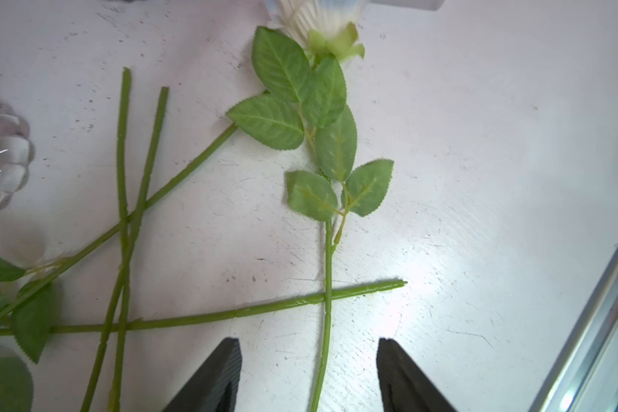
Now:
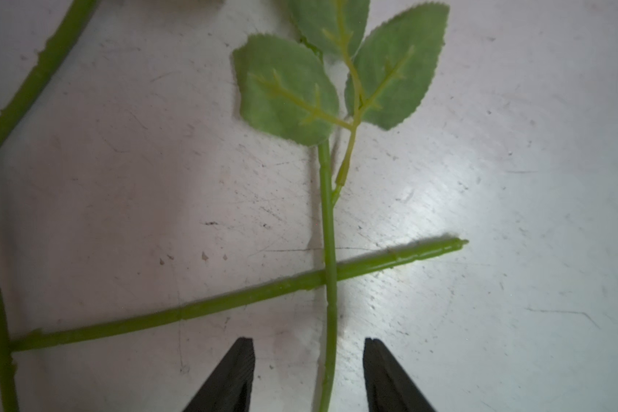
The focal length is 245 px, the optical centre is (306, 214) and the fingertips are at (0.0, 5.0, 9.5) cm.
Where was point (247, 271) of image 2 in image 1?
[278, 290]
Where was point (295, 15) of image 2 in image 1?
[319, 162]
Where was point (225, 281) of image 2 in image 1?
[264, 296]
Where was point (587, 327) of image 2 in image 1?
[485, 346]
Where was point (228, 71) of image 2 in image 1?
[281, 180]
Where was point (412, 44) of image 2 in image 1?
[375, 176]
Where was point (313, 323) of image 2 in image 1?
[315, 328]
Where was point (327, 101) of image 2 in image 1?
[332, 200]
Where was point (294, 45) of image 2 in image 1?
[318, 176]
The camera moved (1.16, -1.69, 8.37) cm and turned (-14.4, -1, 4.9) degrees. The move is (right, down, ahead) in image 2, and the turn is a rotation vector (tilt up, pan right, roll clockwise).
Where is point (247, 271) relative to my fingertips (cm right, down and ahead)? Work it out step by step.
Match in image 1: (278, 290)
Lens distortion: small, but non-square pixels can throw off triangulation
Depth by eye ≈ 11.3 cm
Right of the camera = (x - centre x) * depth / focal length = (247 - 306) * 11.3 / 245 = -2.7 cm
Down from the camera = (y - centre y) * depth / focal length = (271 - 214) * 11.3 / 245 = 2.6 cm
Offset = (right, down, depth) - fingertips = (-2.7, 2.6, 11.3) - (0.0, 5.0, 9.5) = (-2.7, -2.4, 1.8) cm
Would closing now pinch that exact spot? no
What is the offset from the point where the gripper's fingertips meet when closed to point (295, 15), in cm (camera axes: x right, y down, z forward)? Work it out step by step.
Match in image 1: (319, 162)
Lens distortion: small
Without the rotation = (319, 162) rotated by (14.4, 1, -4.9) degrees = (317, 91)
Parallax in y = 91 - 15 = 76 px
Pixels from centre = 91 - 214 = -123 px
Depth = (focal length * move down - pixels from centre * move ahead) / parallax = (245 * (-1.69) - (-123) * 8.37) / 76 = (-414.05 - (-1029.51)) / 76 = 615.46 / 76 = 8.1 cm
Right of the camera ≈ -0.4 cm
Down from the camera ≈ -6.2 cm
Offset = (right, down, depth) - fingertips = (-0.4, -6.2, 8.1) - (0.0, 5.0, 9.5) = (-0.4, -11.2, -1.4) cm
Would closing now pinch that exact spot? no
